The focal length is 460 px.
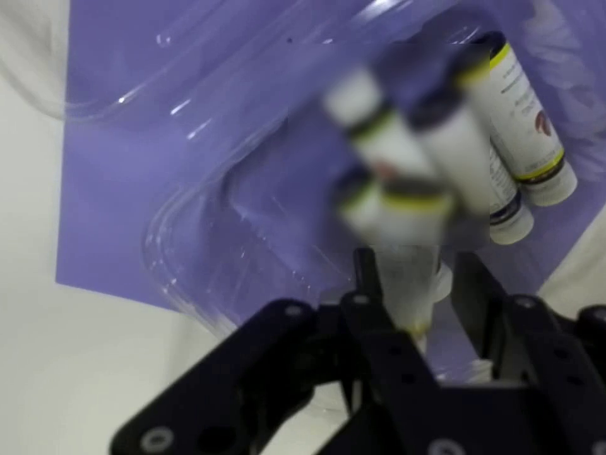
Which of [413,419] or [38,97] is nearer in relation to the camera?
[413,419]

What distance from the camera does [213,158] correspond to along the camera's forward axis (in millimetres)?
223

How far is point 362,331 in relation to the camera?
0.352 ft

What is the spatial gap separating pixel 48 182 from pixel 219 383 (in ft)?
0.627

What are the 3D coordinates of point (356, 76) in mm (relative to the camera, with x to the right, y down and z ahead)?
(21, -60, 183)

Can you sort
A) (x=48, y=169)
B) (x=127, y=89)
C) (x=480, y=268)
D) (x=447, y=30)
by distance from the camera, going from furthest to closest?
(x=48, y=169) → (x=127, y=89) → (x=447, y=30) → (x=480, y=268)

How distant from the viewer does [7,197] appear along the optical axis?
0.247 metres

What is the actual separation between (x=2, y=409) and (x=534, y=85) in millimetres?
403

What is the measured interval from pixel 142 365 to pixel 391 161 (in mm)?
222

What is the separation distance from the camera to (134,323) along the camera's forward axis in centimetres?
29.2

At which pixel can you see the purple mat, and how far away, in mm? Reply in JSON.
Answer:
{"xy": [110, 208], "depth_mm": 245}

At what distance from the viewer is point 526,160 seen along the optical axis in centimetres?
18.9

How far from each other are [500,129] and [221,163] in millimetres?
126

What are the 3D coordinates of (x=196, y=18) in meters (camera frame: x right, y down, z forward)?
(-0.043, -0.085, 0.191)

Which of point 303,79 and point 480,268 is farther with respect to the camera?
point 303,79

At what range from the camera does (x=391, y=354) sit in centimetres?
9.5

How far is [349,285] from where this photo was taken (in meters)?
0.259

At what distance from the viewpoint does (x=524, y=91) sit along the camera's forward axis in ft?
0.577
